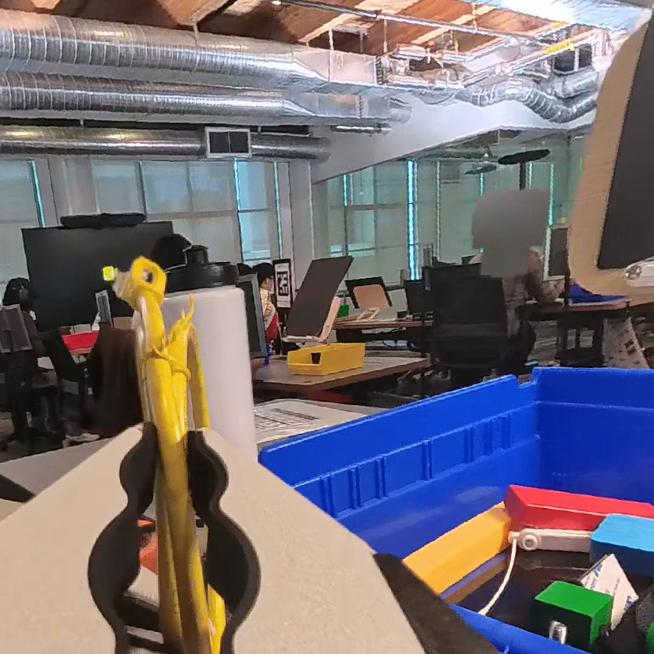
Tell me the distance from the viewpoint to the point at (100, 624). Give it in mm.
71 millimetres
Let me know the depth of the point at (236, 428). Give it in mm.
524 millimetres
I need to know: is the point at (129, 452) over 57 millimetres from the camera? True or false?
true
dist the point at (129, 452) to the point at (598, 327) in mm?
4789 millimetres
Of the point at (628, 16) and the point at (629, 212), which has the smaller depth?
the point at (629, 212)
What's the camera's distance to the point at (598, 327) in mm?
4610 millimetres
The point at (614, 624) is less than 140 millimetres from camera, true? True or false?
false
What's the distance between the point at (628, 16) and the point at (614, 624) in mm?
6177 millimetres
